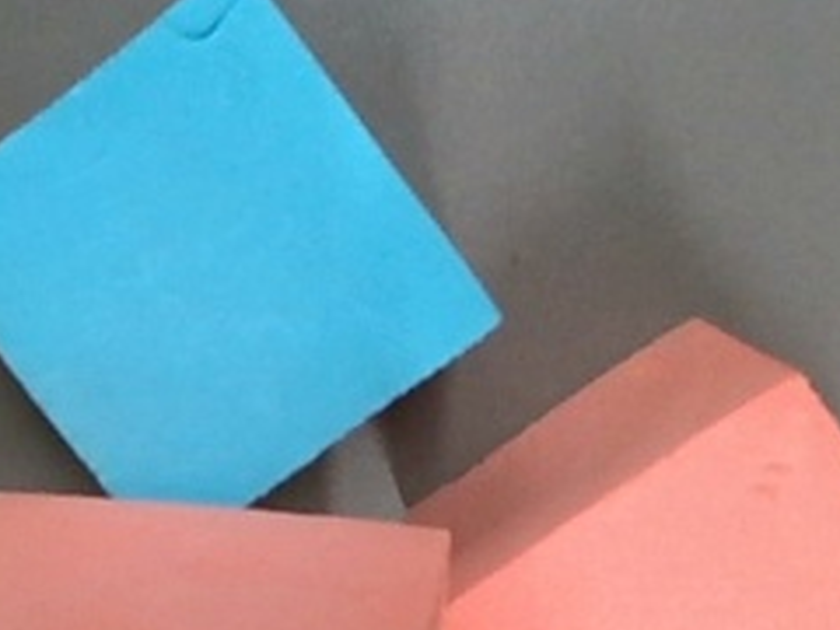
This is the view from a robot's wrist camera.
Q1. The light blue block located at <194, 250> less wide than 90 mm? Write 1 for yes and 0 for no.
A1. 1

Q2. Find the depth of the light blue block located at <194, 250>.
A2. 185 mm

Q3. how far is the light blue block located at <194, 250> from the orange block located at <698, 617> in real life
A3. 85 mm

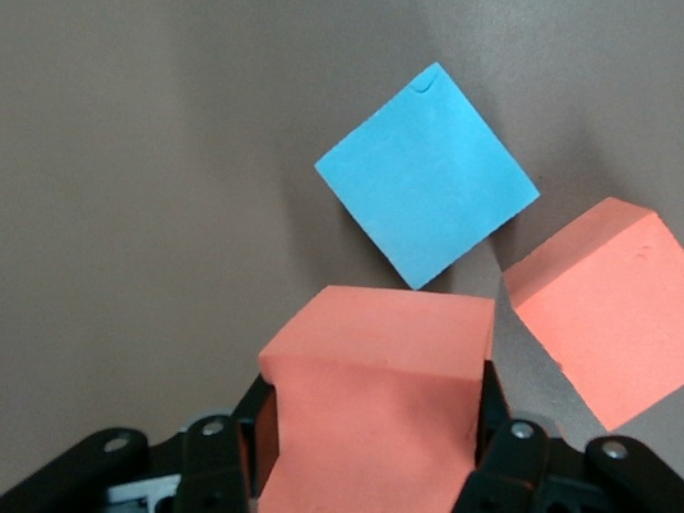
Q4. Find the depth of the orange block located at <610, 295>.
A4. 177 mm

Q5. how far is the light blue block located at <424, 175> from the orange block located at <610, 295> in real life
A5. 80 mm

